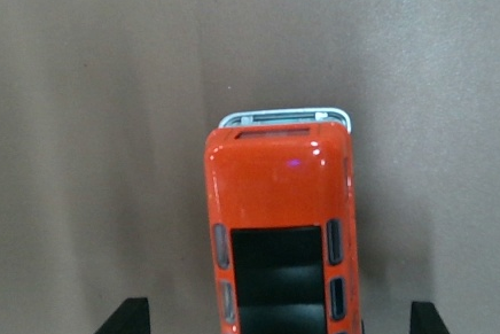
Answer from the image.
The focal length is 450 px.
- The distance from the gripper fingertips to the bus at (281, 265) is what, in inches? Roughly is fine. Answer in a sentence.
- The straight-line distance between the gripper tips and the bus at (281, 265) is 2 in.
